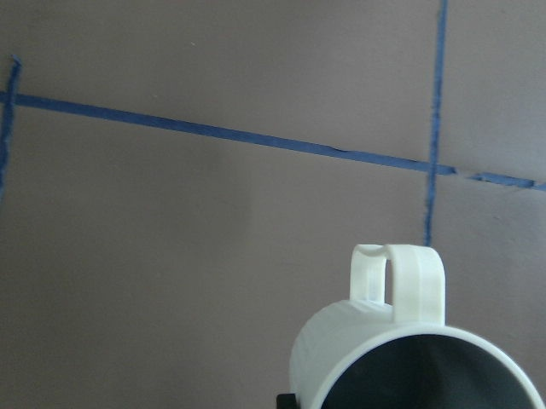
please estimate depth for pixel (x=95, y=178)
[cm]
34.9 centimeters
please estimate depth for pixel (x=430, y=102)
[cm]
41.2 centimeters
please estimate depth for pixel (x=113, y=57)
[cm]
35.6 centimeters
